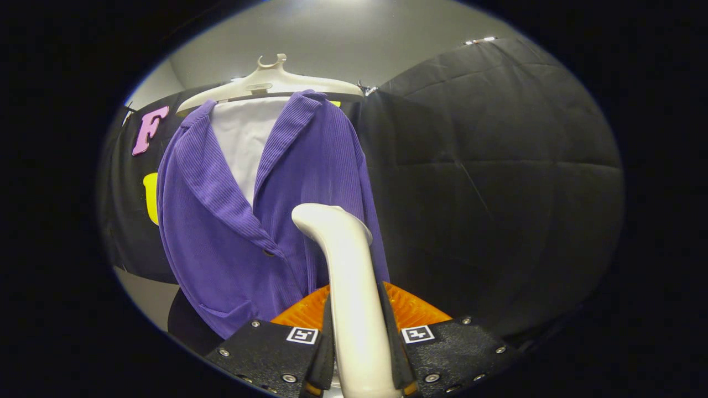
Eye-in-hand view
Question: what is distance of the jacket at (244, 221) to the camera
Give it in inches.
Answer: 7.1 in

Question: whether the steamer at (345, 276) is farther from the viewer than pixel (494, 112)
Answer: no

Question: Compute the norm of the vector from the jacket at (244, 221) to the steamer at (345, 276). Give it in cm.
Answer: 14.5 cm

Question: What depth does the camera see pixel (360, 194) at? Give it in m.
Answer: 0.264 m

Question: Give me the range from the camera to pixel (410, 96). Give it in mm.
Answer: 653 mm

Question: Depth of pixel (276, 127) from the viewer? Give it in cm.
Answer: 20.4 cm

